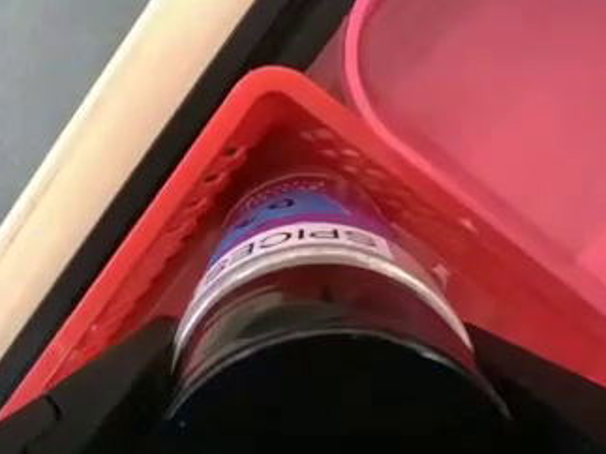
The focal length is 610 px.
### Which is closer to the camera if you compare the spice jar at x=306, y=271 and pixel x=274, y=30?
the spice jar at x=306, y=271

### Distance of pixel x=42, y=47 from camera < 80 in?
yep

### How far from the spice jar at x=306, y=271 is pixel x=272, y=269? Report lengths in inches.
0.2 in

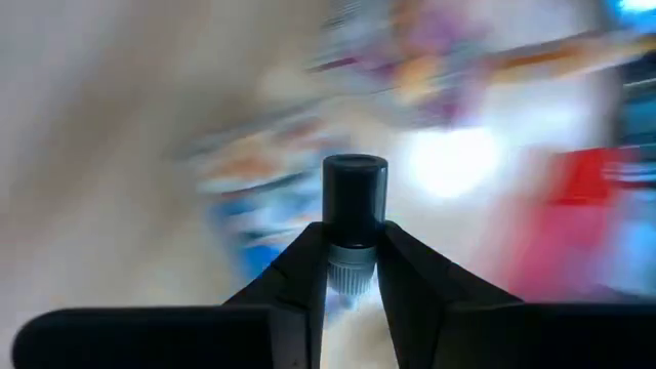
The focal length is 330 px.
### Which is closer to the camera if you compare pixel x=59, y=186 and the small dark-capped bottle at x=356, y=200?
the small dark-capped bottle at x=356, y=200

### Distance of pixel x=419, y=25 from camera < 10 in?
yep

### How far from the small dark-capped bottle at x=356, y=200 is pixel x=349, y=333? Report lengths in inches.
8.4 in

